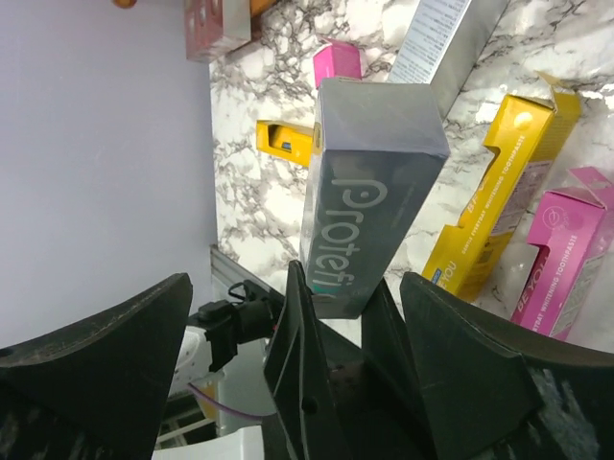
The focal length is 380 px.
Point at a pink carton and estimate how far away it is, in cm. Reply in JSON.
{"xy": [338, 59], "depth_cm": 36.5}
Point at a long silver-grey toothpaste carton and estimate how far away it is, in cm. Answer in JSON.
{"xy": [380, 150], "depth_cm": 11.3}
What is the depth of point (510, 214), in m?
0.251
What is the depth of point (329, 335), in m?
0.494
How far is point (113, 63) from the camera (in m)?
0.670
